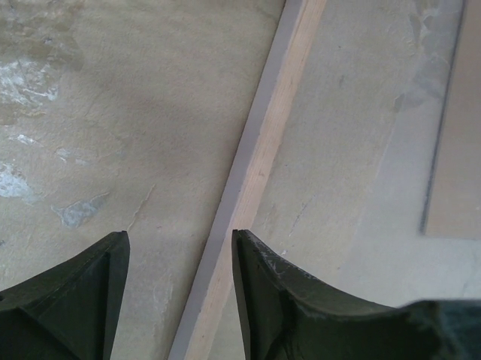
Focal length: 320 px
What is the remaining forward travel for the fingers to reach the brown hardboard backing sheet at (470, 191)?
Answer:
10 cm
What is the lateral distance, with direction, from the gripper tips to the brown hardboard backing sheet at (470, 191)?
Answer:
right 25 cm
